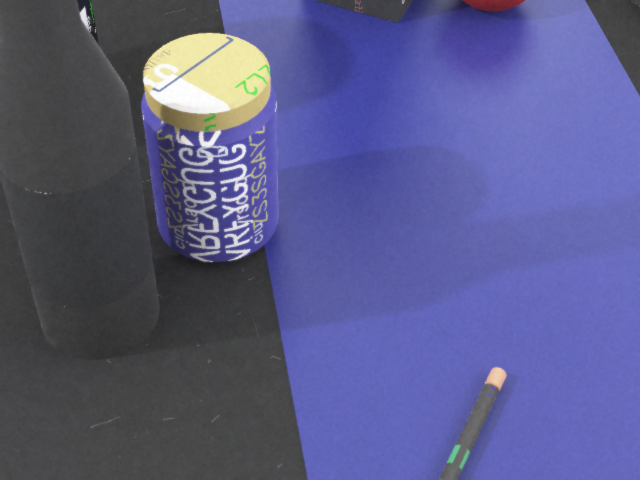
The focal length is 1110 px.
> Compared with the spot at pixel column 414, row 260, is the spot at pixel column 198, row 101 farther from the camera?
No.
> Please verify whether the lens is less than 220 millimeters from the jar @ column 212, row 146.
No.
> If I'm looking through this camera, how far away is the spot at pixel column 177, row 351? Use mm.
551 millimeters.
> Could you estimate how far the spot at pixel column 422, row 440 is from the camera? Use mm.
517 millimeters.
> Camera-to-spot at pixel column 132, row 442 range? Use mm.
515 millimeters.
